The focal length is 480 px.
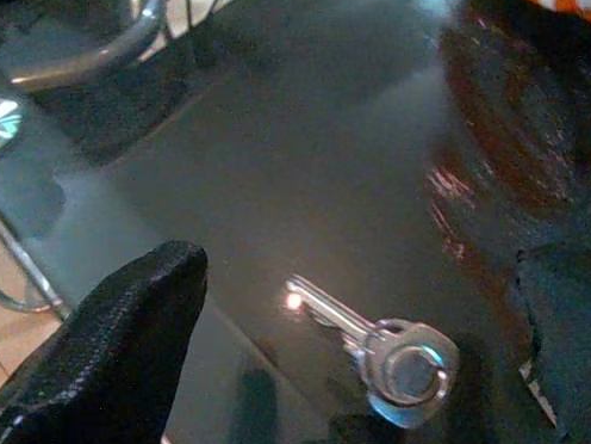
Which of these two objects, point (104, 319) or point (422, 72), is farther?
point (422, 72)

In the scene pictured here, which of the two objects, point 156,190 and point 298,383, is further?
point 156,190

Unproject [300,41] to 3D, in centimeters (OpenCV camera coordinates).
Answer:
(0.2, -7.7, 20.6)

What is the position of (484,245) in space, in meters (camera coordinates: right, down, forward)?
(0.062, 0.008, 0.155)

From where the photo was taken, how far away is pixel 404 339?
124 millimetres

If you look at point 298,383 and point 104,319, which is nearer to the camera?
point 104,319

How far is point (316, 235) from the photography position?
0.161 m

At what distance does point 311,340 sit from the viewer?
146 millimetres

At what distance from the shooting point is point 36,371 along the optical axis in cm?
6.4

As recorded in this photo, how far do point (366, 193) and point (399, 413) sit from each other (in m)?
0.072

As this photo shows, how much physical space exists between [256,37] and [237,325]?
12.8cm

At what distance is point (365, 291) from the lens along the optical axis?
149 millimetres

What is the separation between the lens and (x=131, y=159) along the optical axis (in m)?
0.190

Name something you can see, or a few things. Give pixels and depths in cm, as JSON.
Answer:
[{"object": "key", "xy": [381, 351], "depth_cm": 12.5}]

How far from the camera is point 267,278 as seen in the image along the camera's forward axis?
0.514ft

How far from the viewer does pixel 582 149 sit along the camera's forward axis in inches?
6.68

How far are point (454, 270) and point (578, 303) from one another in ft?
0.233

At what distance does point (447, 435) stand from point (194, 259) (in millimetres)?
84
